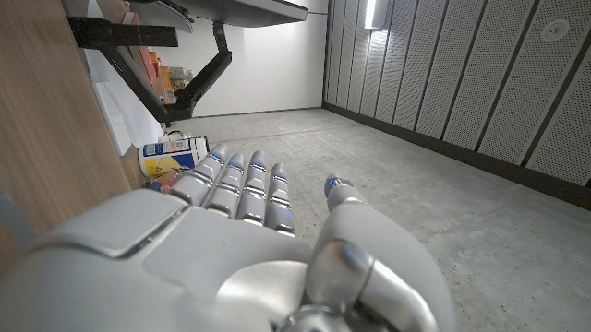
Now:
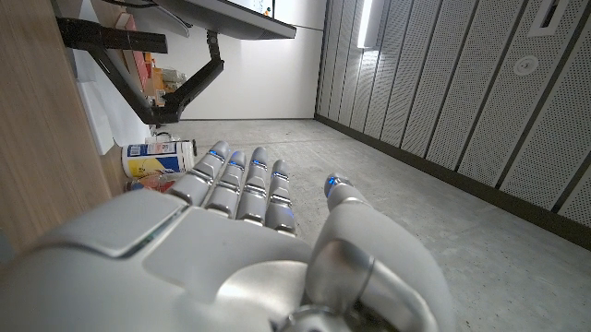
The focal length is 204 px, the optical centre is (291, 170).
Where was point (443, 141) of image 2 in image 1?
[461, 120]
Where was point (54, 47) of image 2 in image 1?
[67, 47]
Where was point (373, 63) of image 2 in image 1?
[382, 43]
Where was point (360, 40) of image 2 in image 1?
[368, 19]
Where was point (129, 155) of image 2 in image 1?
[145, 155]
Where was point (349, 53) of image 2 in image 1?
[356, 36]
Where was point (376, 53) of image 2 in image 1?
[385, 32]
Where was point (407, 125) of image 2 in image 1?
[422, 106]
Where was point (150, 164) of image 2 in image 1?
[166, 163]
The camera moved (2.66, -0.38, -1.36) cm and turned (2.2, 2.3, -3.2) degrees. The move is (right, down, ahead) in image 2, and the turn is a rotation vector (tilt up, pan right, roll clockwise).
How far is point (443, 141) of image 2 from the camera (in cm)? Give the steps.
Match in image 1: (461, 120)
Lens distortion: small
With the camera's turn undone = (461, 120) rotated by (-2.2, -2.3, 3.2) degrees = (449, 139)
Disparity in x = 449 − 443 = 6 px, too small to triangulate
Estimated depth ≈ 123.7 cm
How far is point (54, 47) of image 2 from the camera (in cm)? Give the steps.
Match in image 1: (67, 47)
Lens distortion: small, but non-square pixels can throw off triangulation
Estimated depth ≈ 31.6 cm
